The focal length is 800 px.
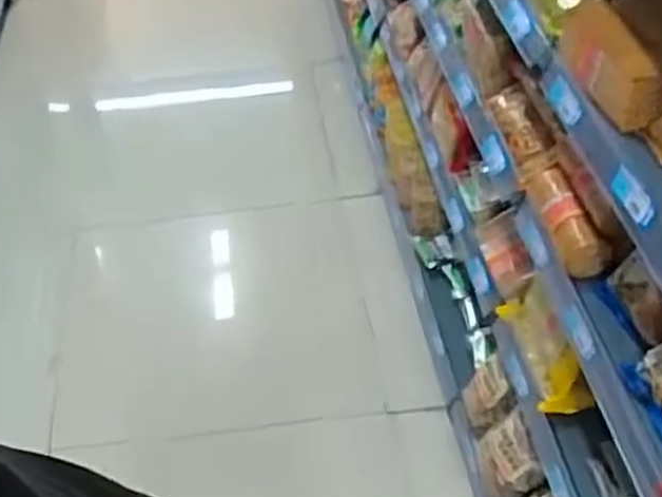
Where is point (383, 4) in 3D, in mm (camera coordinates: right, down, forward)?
(142, -690, 2421)

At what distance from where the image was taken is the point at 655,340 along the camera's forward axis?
1072 millimetres

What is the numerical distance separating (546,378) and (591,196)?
353mm

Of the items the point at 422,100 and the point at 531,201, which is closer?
the point at 531,201

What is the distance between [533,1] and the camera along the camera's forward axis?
1.26 metres

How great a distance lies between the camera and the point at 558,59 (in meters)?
1.16

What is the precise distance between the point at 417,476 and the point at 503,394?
39.9cm

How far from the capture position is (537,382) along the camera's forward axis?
1.41 m

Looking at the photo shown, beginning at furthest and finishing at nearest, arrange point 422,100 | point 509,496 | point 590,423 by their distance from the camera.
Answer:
point 422,100, point 509,496, point 590,423

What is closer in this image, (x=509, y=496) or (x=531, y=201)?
(x=531, y=201)

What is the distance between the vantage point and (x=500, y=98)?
1.53m

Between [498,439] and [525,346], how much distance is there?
0.22 metres

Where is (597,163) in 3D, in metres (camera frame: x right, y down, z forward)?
(0.357, -0.110, 1.138)

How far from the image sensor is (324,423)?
1.96m

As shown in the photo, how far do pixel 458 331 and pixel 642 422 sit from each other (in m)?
0.85

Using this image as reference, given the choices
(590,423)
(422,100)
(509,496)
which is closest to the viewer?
(590,423)

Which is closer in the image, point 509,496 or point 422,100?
point 509,496

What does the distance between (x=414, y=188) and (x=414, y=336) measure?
37.7 cm

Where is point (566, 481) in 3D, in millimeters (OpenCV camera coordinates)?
(386, 386, 1317)

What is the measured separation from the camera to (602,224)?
3.834ft

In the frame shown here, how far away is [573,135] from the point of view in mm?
1165

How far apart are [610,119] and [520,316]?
0.53 meters

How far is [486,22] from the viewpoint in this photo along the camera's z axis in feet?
4.89
